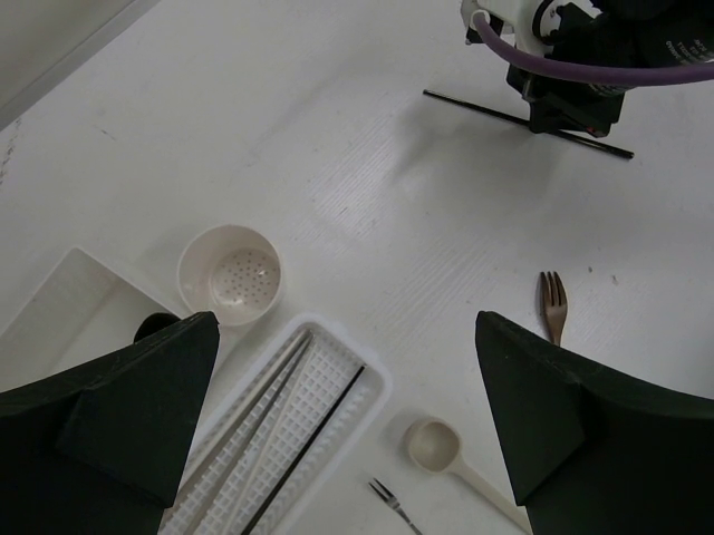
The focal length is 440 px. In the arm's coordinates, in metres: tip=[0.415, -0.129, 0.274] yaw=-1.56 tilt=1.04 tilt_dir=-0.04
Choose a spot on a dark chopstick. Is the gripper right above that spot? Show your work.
Dark chopstick: at (616, 151)
Going straight down, the gripper lands at: (331, 333)
Error right in the image ~ 0.294 m
Error up in the image ~ 0.184 m
Image right, in the arm's axes = (cos(yaw), sin(yaw)) = (cos(-1.56), sin(-1.56)) = (0.011, -1.000)
Image up, in the arm's axes = (-sin(yaw), cos(yaw)) = (1.000, 0.011)
Move = error right * image right + error up * image up = 0.294 * (0.011, -1.000) + 0.184 * (1.000, 0.011) = (0.187, -0.292) m
New position = tip + move = (0.415, -0.129) + (0.187, -0.292) = (0.602, -0.421) m
Length of the move = sqrt(0.187**2 + (-0.292)**2) = 0.347 m
Lined up (within 0.02 m)? 0.347 >= 0.02, so no
